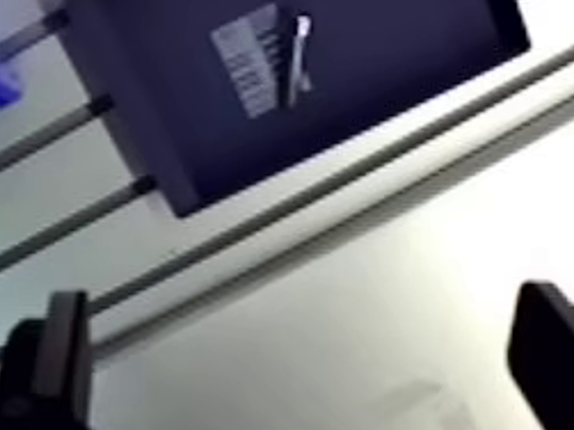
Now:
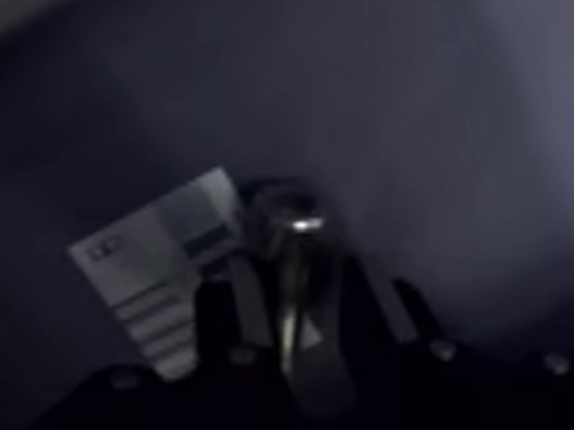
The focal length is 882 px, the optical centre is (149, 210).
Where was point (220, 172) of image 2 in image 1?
[273, 4]
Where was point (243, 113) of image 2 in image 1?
out of view
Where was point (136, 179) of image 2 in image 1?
[240, 4]
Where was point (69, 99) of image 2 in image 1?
out of view
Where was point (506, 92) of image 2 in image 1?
out of view
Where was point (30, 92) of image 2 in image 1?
out of view
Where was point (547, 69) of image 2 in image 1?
out of view
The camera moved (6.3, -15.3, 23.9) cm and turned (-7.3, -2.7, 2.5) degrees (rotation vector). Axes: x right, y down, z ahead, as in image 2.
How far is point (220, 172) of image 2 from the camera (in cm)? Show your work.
In image 1: (273, 4)
Lens distortion: small
With the camera's turn undone = (273, 4) rotated by (7.3, 2.7, -2.5) degrees = (309, -127)
Shift in y = -127 − 172 = -299 px
Pixels from centre = -127 − 210 = -337 px
Depth = (focal length × move down − pixels from centre × move ahead) / shift = (882 × (-15.3) − (-337) × 23.9) / (-299) = (-13494.6 − (-8054.3)) / (-299) = -5440.3 / (-299) = 18.2 cm
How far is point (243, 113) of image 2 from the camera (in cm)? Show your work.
In image 1: out of view, so can't triangulate
Estimated depth ≈ 16.7 cm
